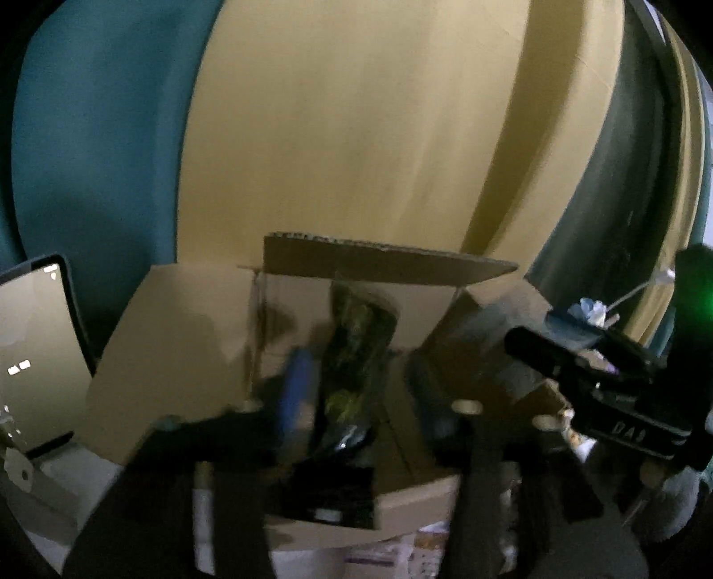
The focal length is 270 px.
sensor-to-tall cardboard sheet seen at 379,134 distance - 21.2 cm
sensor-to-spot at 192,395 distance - 13.3 cm
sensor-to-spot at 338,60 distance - 15.7 cm
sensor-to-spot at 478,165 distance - 28.5 cm
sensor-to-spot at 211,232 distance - 22.7 cm
